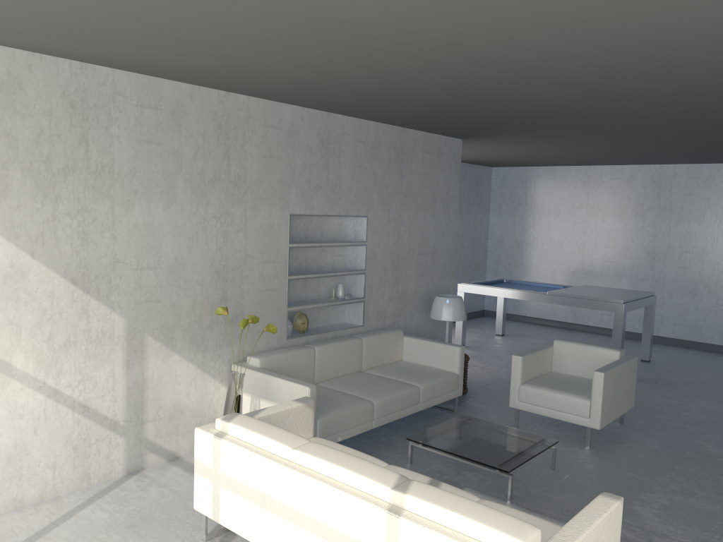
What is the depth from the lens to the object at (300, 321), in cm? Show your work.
Edges: (300, 311), (300, 333)
Actual size across the line of sight ≈ 18.2 cm
Apparent size = 333 - 311 = 22 px
Focal length ≈ 630 px
Distance = focal length · actual size / apparent size = 630 · 18.2 / 22 = 521.2 cm
